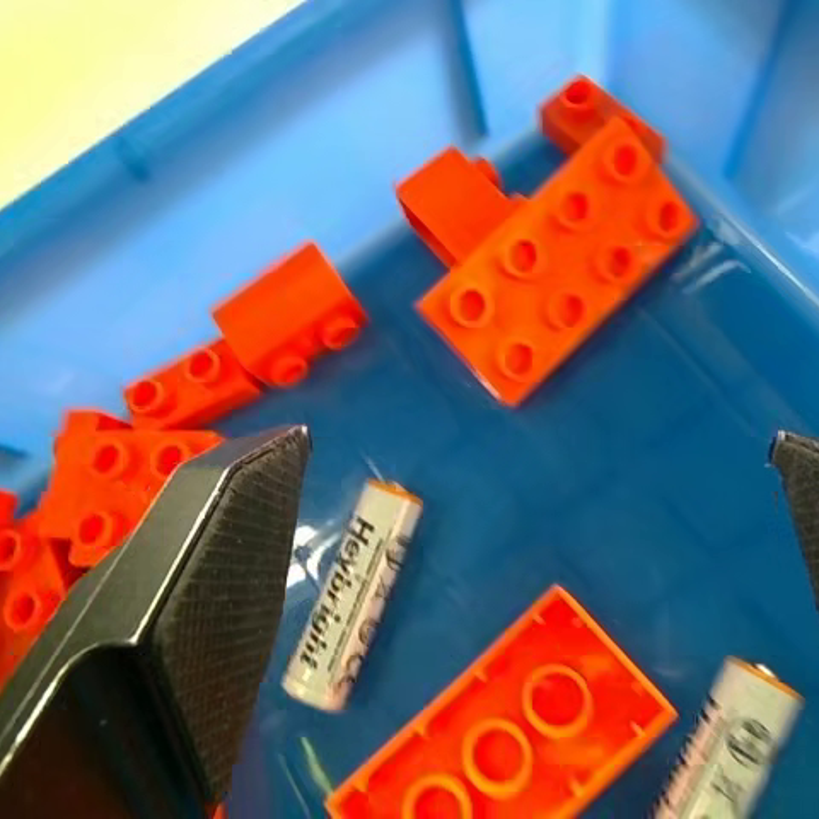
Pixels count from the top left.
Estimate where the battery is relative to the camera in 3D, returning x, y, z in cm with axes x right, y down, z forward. -2.5, 5.5, 13.7
